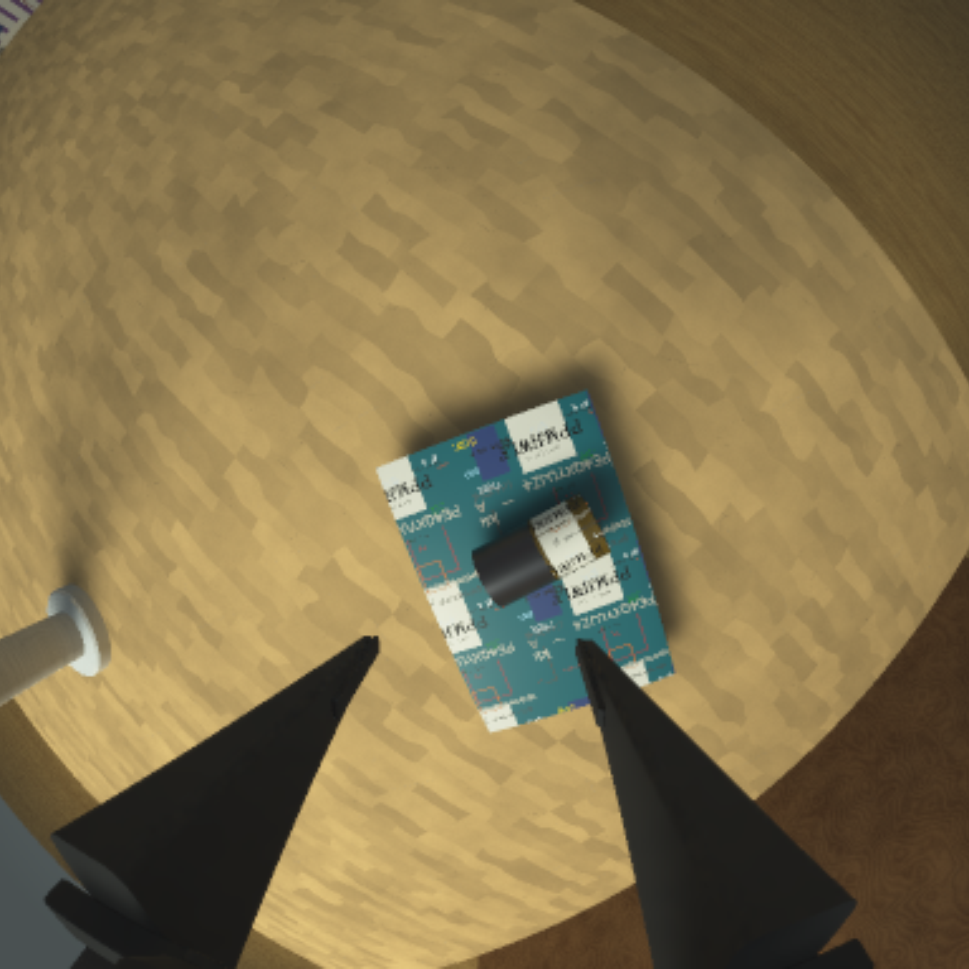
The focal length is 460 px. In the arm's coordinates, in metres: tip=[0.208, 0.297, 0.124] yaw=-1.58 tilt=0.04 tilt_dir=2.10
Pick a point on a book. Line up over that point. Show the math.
Book: pixel (543, 627)
Spot straight below the gripper: (494, 565)
Gap right in the picture ≈ 0.024 m
Gap up in the picture ≈ -0.045 m
Picture right, in the arm's axes = (cos(yaw), sin(yaw)) = (cos(-1.58), sin(-1.58)) = (-0.009, -1.000)
Picture up, in the arm's axes = (-sin(yaw), cos(yaw)) = (1.000, -0.009)
Move = gap right × picture right + gap up × picture up = 0.024 × (-0.009, -1.000) + (-0.045) × (1.000, -0.009) = (-0.045, -0.024) m
Goal = tip + move = (0.208, 0.297) + (-0.045, -0.024) = (0.163, 0.273) m
Distance to move = √((-0.045)² + (-0.024)²) = 0.051 m
Lined up before the move (within 0.02 m)? 0.051 ≥ 0.02, so no
